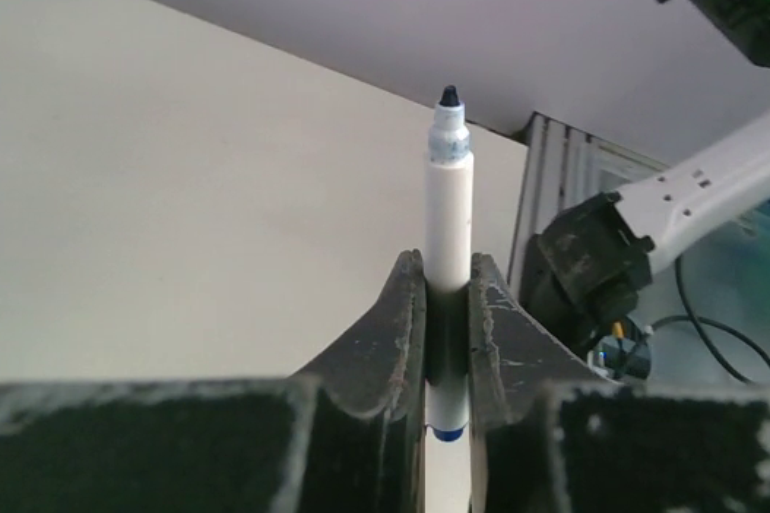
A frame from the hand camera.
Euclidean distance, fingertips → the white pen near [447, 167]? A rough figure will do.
roughly 46 millimeters
